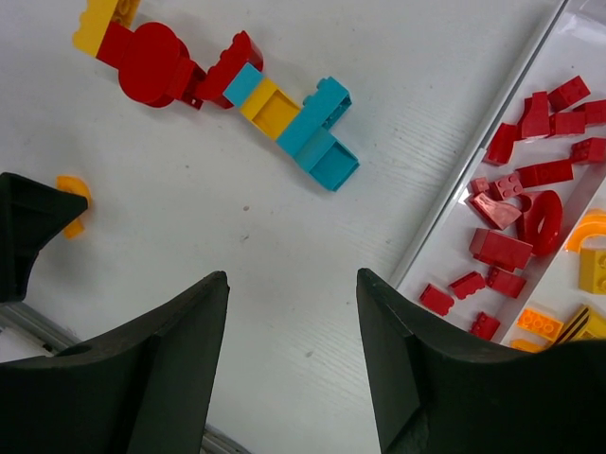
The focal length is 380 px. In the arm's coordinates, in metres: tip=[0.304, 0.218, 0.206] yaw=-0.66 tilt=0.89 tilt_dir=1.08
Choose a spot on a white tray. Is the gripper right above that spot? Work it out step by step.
White tray: at (566, 47)
Going straight down, the gripper lands at: (342, 251)
Offset right in the picture ≈ 0.172 m
Offset up in the picture ≈ 0.152 m
Picture right, in the arm's axes = (cos(yaw), sin(yaw)) = (cos(-0.66), sin(-0.66)) = (0.790, -0.613)
Picture up, in the arm's axes = (-sin(yaw), cos(yaw)) = (0.613, 0.790)
Move = offset right × picture right + offset up × picture up = 0.172 × (0.790, -0.613) + 0.152 × (0.613, 0.790) = (0.229, 0.015) m
Target = tip + move = (0.304, 0.218) + (0.229, 0.015) = (0.533, 0.233) m
Distance to move = √(0.229² + 0.015²) = 0.229 m
Lined up (within 0.02 m)? 0.229 ≥ 0.02, so no
